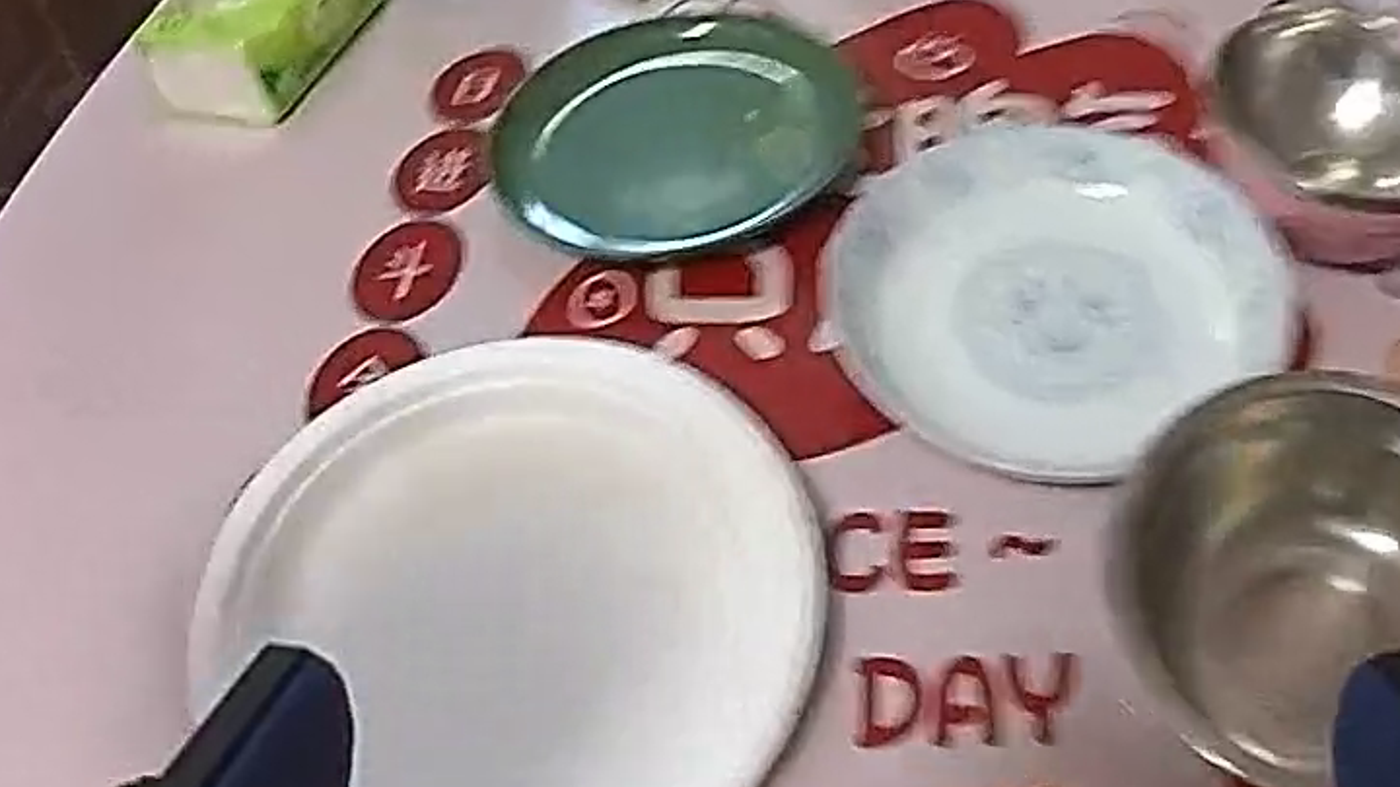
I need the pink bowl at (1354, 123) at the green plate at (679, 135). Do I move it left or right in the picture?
Left

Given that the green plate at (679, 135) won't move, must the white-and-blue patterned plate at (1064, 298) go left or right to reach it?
Left

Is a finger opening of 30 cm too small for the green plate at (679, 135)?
No

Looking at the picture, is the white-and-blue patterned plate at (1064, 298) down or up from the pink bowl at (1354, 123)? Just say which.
Down

